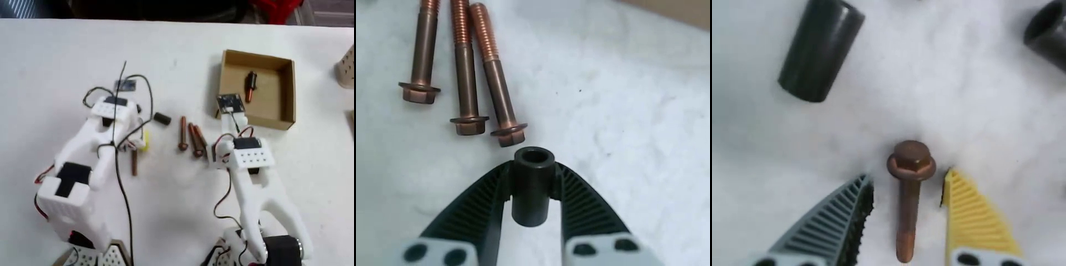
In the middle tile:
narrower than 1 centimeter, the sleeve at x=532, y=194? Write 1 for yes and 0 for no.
0

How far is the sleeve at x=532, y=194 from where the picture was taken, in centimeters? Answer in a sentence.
The sleeve at x=532, y=194 has a depth from the camera of 11.7 centimeters.

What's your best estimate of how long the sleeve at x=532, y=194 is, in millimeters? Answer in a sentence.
Judging from the image, the sleeve at x=532, y=194 is about 40 millimeters long.

